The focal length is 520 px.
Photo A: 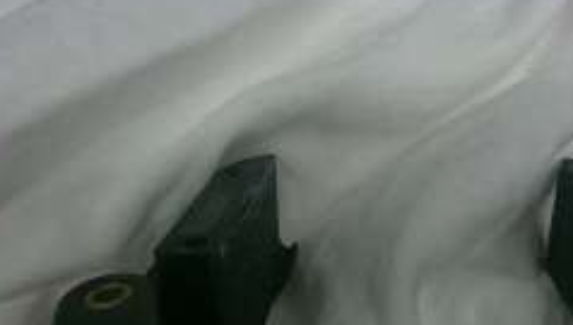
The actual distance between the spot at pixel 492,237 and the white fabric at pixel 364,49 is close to 0.051 metres.
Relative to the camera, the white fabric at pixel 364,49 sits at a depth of 0.118 metres.
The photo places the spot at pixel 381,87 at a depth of 0.108 metres.
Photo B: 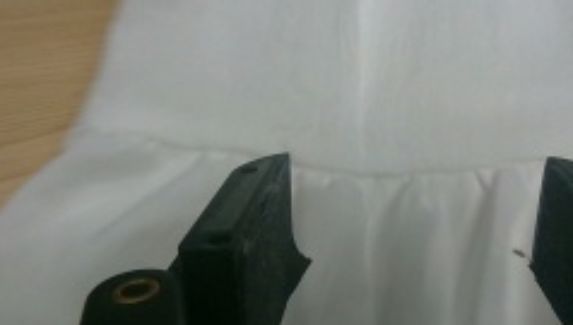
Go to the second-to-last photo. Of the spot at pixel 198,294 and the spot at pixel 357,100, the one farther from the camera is the spot at pixel 357,100.
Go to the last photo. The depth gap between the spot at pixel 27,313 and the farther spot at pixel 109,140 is 0.031 metres.
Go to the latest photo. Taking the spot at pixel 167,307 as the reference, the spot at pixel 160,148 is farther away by 0.116 metres.
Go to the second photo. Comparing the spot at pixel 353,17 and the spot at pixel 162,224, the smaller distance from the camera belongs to the spot at pixel 162,224.
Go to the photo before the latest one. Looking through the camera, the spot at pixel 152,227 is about 0.105 metres away.
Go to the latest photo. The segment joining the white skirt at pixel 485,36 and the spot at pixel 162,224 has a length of 0.143 metres.
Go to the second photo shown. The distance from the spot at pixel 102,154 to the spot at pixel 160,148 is 0.018 metres.
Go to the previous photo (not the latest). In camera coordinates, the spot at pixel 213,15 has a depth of 0.123 metres.
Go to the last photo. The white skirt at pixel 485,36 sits 0.205 metres from the camera.
